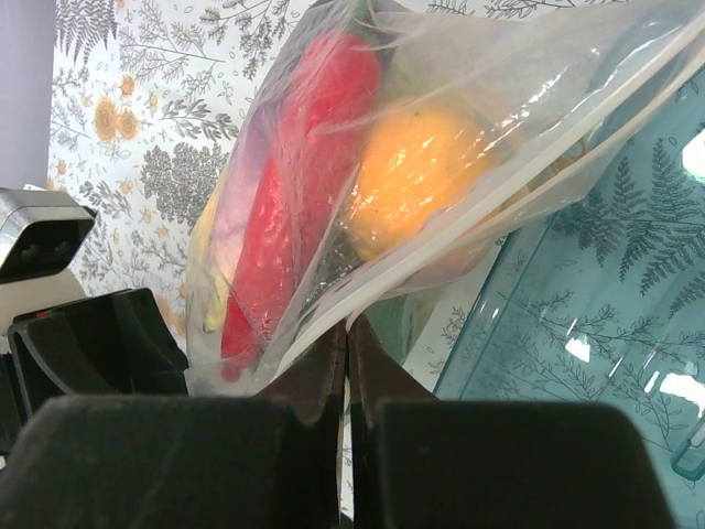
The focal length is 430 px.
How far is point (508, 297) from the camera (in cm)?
27.8
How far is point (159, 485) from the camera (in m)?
0.030
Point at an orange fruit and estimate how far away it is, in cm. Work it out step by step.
Pixel: (426, 154)
Opposite edges: (344, 214), (468, 118)
Size in pixels = √((468 - 344)² + (214 - 118)²) = 157 px
Real size ≈ 6.0 cm
Distance from the camera = focal length × real size / size in pixels = 430 × 6.0 / 157 = 16.4 cm
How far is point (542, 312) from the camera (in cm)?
26.9
